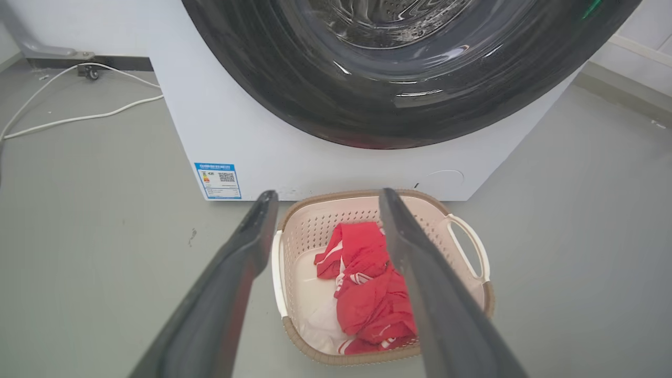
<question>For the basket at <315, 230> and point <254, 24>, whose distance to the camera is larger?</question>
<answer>basket at <315, 230></answer>
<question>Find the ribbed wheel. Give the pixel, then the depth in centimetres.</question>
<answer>no ribbed wheel visible</answer>
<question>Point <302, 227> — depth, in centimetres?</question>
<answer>47.0</answer>
